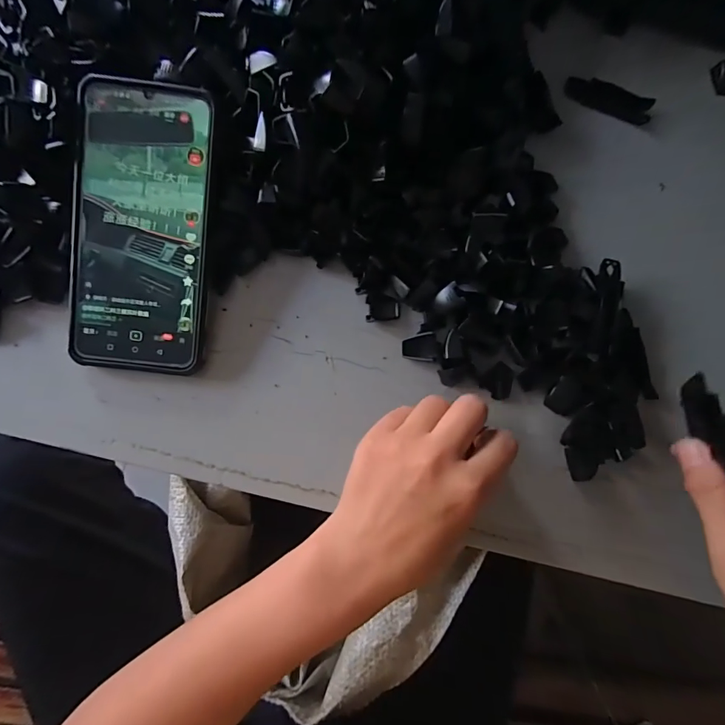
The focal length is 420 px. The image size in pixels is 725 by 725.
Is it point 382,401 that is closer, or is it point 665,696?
point 382,401

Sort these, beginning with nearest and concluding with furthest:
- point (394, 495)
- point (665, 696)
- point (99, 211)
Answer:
point (394, 495) < point (99, 211) < point (665, 696)

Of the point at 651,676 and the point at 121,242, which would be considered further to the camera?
the point at 651,676

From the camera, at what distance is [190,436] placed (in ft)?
0.89

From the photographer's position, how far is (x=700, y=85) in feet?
1.10

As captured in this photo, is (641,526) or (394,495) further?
(641,526)

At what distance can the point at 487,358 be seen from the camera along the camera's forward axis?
0.28 metres

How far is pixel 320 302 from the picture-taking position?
28.5 cm

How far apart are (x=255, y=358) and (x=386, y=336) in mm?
88

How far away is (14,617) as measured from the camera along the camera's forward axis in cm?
37.1

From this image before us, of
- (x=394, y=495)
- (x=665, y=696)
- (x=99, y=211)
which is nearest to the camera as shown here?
(x=394, y=495)

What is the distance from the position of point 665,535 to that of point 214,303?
323 millimetres

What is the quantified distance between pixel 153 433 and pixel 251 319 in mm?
95

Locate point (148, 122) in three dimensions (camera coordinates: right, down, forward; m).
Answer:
(-0.126, -0.141, 0.248)

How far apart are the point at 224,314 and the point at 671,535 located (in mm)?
316

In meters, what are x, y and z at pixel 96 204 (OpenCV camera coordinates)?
(-0.158, -0.094, 0.250)

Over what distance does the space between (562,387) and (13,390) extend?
1.164 ft

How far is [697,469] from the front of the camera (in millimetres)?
226

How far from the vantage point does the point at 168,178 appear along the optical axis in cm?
25.1

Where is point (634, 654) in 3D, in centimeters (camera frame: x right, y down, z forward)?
(34.6, 37.2, 53.7)

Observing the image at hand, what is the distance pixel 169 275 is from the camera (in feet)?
0.84

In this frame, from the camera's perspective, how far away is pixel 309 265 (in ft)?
0.94

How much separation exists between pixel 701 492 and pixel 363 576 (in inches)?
7.25
